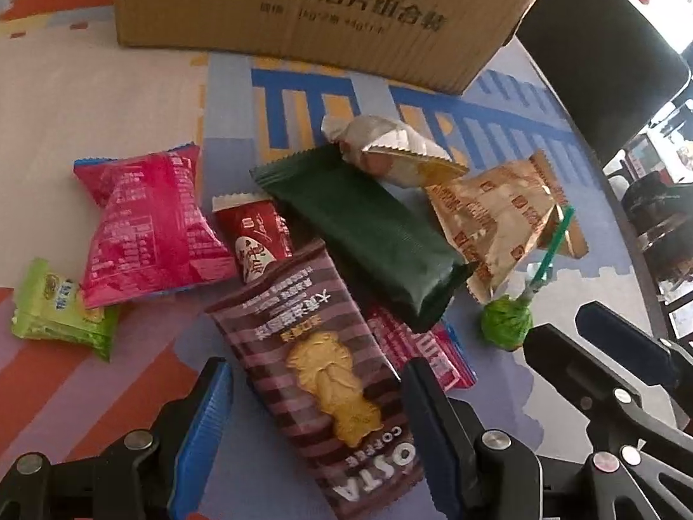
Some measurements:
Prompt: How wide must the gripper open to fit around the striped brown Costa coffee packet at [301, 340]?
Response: 4.0 centimeters

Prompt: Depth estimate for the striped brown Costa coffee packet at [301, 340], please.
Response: 11.9 centimeters

